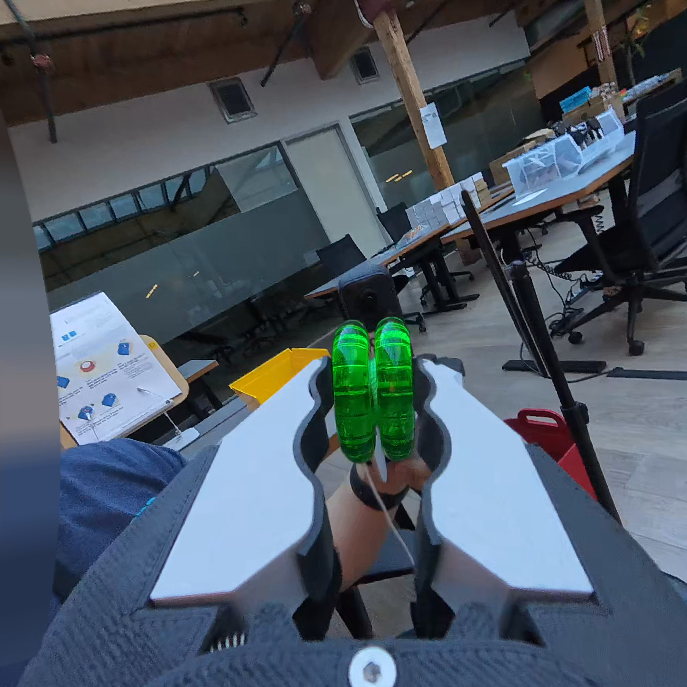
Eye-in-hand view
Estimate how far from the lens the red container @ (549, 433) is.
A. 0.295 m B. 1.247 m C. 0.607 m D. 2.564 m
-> B. 1.247 m
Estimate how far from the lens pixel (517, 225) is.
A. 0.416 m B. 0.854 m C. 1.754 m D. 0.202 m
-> C. 1.754 m
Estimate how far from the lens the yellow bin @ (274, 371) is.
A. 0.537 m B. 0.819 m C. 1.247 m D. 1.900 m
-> C. 1.247 m
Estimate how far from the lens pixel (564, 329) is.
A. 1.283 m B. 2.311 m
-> B. 2.311 m
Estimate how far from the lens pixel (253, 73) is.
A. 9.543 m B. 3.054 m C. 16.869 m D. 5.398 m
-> D. 5.398 m
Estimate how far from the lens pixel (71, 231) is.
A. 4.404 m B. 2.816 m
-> A. 4.404 m
